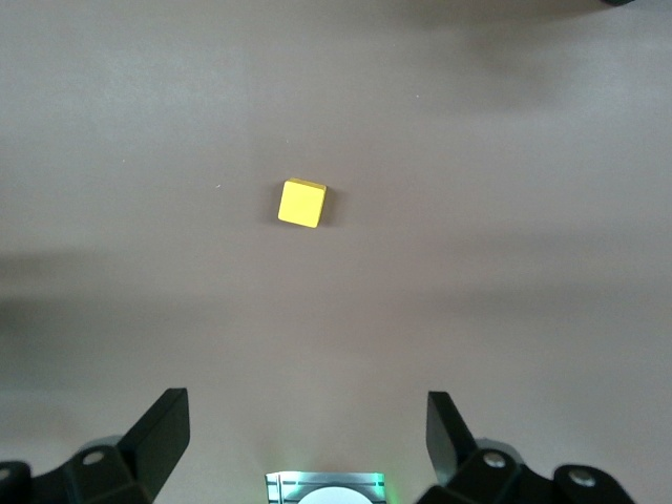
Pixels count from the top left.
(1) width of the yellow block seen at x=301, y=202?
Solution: 5.1 centimetres
